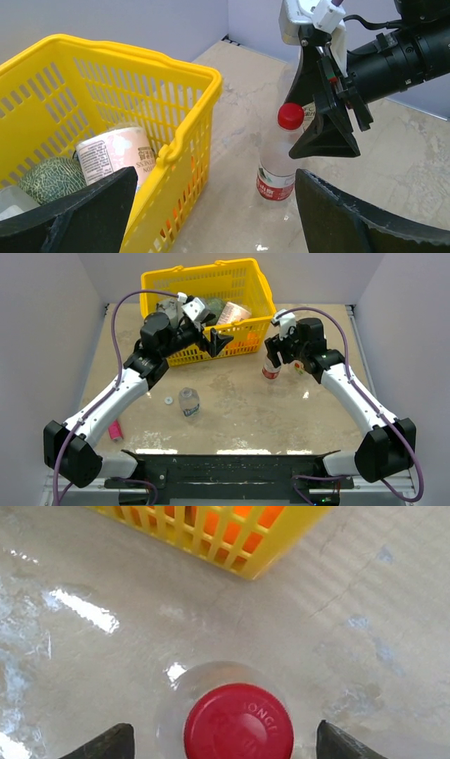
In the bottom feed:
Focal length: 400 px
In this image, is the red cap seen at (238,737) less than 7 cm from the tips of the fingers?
Yes.
